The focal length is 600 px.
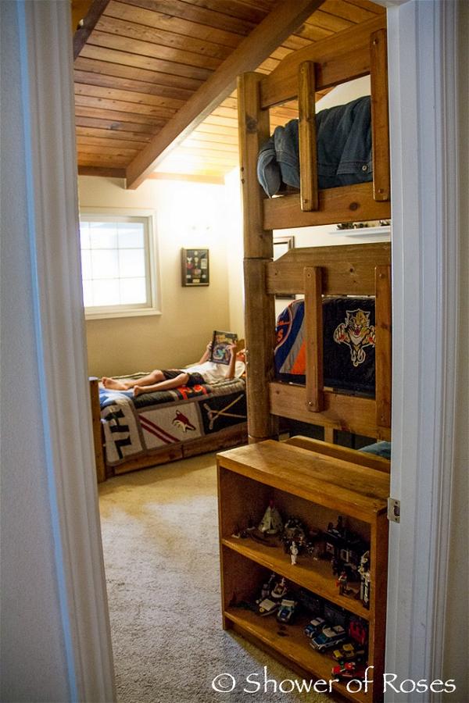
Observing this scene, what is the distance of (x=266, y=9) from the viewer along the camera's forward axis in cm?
371

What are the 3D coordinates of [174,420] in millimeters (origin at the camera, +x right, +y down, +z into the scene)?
(-459, 531, 4570)

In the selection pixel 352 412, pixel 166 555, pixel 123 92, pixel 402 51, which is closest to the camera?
pixel 402 51

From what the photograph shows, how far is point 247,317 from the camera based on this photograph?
2357 millimetres

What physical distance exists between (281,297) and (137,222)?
5.45 feet

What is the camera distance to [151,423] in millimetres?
4461

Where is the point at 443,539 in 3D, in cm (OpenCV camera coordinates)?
(51, 46, 145)

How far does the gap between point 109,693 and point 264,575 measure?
1.58 m

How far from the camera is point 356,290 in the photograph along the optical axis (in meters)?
1.96

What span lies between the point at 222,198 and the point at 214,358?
1887mm

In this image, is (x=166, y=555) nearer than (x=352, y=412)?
No

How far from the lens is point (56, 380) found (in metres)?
0.93

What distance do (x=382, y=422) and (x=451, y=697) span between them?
30.5 inches

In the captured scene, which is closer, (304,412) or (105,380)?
(304,412)

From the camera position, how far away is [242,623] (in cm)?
234

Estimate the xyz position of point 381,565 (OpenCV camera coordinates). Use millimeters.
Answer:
(430, 630, 1748)

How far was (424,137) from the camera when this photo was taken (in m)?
1.35

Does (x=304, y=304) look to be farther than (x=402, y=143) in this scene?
Yes

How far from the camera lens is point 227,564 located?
241 cm

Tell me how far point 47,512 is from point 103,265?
16.7 feet

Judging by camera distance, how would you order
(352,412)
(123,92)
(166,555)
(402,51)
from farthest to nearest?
(123,92) → (166,555) → (352,412) → (402,51)

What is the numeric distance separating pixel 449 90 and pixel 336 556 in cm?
151

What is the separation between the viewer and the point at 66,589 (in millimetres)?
968
